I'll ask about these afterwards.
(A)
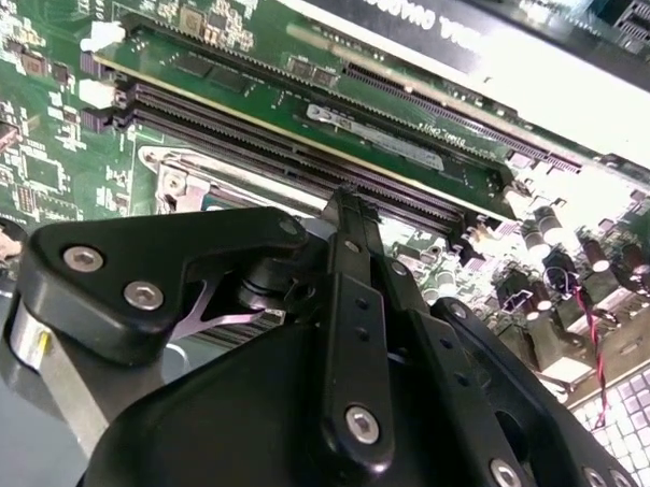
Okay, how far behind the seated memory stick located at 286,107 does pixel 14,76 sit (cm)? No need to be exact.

2 centimeters

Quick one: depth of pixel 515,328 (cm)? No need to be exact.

21 centimeters

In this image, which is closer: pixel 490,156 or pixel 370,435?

pixel 370,435

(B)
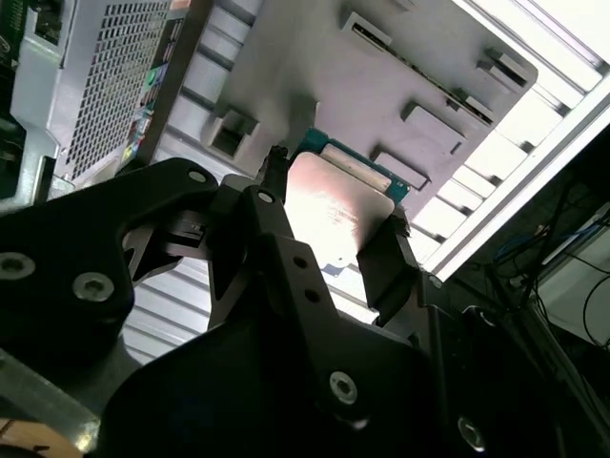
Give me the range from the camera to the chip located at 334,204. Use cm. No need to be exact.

14 centimeters

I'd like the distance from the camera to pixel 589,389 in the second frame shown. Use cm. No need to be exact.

104 centimeters

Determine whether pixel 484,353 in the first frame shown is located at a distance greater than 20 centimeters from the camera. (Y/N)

N

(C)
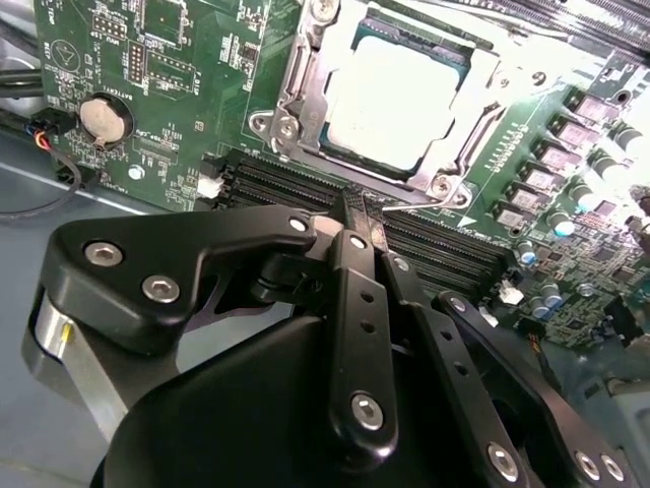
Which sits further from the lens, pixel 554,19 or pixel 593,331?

pixel 593,331

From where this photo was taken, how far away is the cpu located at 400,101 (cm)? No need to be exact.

15 centimeters

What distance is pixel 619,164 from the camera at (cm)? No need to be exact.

15 centimeters

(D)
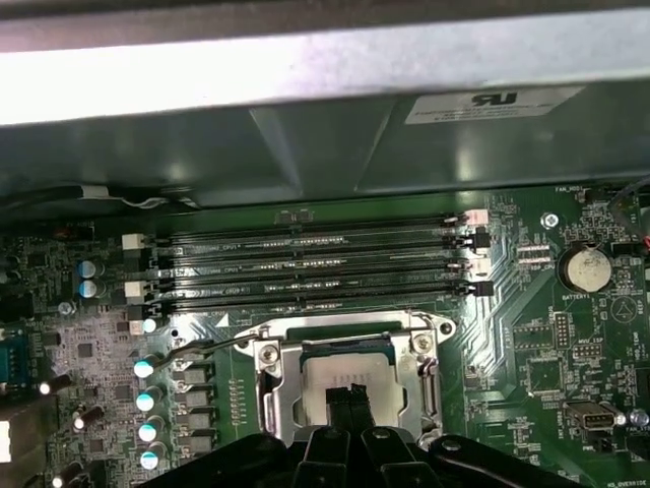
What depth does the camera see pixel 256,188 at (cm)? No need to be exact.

16 centimeters

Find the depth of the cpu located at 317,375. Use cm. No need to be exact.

18 centimeters

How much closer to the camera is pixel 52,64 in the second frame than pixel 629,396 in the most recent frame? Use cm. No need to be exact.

3 centimeters

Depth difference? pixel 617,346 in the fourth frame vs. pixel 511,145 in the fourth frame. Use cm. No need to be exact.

8 centimeters

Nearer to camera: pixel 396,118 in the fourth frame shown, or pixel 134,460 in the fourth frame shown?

pixel 396,118 in the fourth frame shown

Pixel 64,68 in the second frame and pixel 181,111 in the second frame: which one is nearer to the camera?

pixel 64,68 in the second frame

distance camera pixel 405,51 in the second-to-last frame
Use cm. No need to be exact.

14 centimeters

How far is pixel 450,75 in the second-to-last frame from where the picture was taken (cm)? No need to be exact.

14 centimeters

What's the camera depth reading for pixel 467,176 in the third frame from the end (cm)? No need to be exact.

36 centimeters

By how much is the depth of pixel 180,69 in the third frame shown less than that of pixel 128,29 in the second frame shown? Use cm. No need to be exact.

4 centimeters

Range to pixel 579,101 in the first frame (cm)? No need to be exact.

7 centimeters

